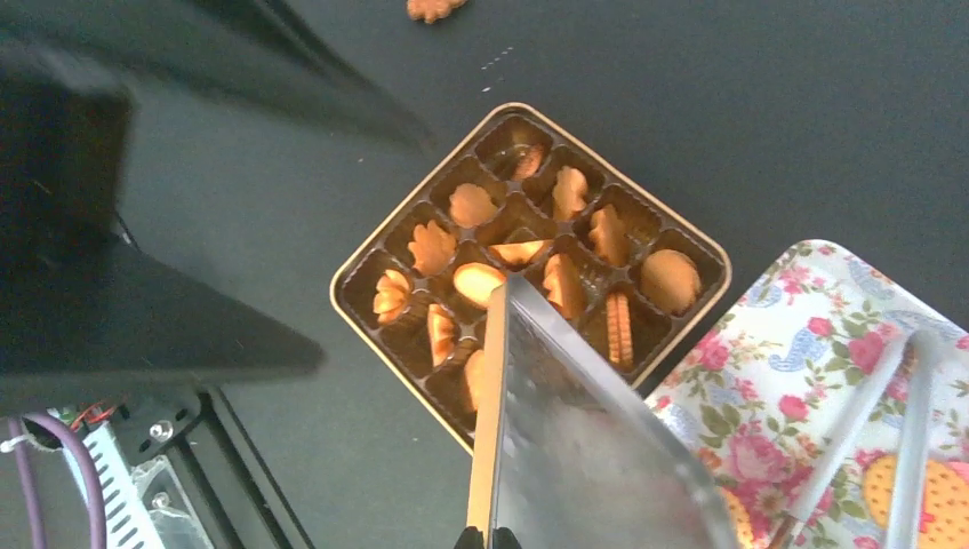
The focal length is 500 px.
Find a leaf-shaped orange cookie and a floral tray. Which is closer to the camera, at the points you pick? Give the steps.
Leaf-shaped orange cookie: at (432, 246), depth ≈ 33.2 cm
Floral tray: at (752, 397), depth ≈ 30.1 cm
Depths: 30.1 < 33.2
Closer to the camera: floral tray
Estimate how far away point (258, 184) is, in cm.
41.5
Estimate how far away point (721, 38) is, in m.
0.369
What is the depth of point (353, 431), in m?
0.346
